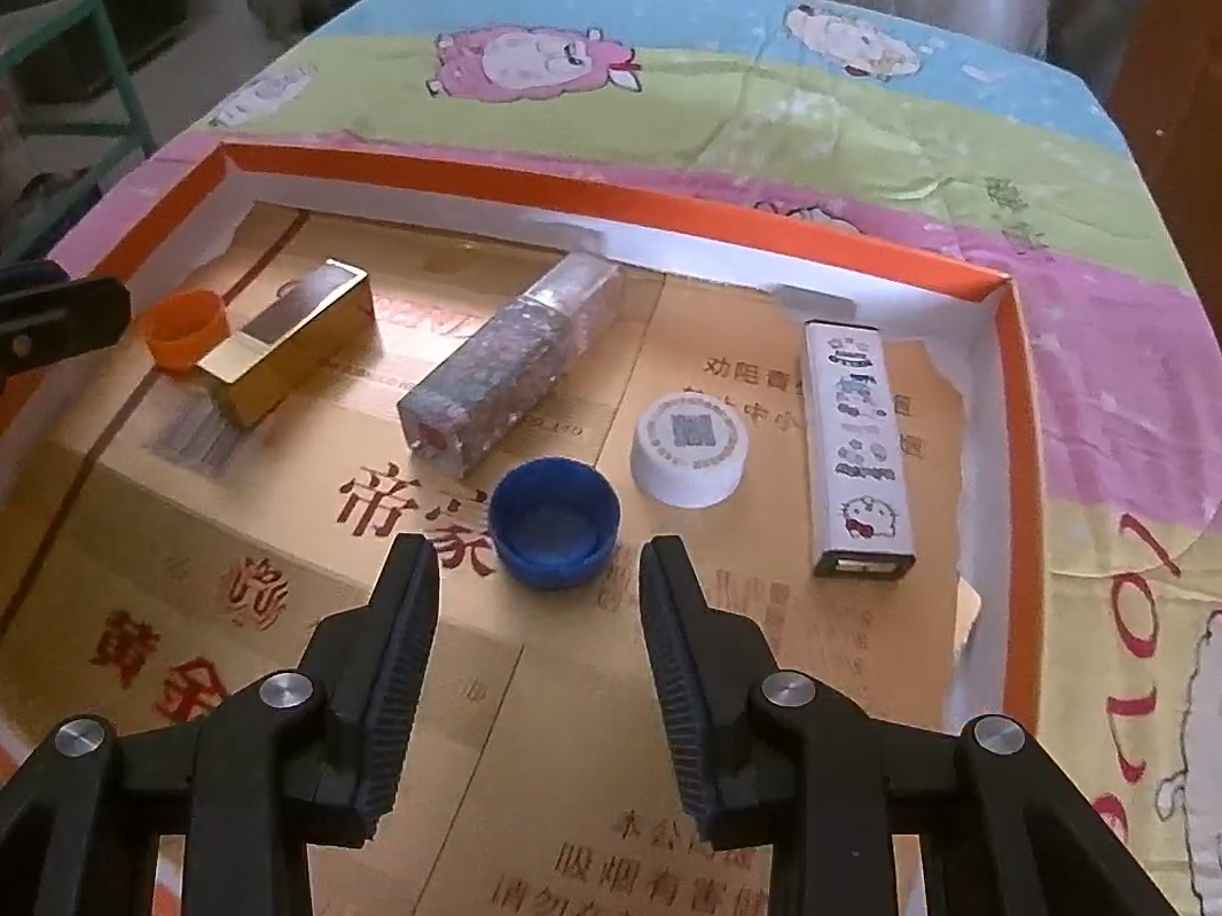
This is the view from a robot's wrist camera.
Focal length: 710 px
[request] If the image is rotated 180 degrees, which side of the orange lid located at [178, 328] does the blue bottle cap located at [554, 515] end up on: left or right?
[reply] left
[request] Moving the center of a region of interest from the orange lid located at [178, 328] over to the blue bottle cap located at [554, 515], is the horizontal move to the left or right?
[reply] right
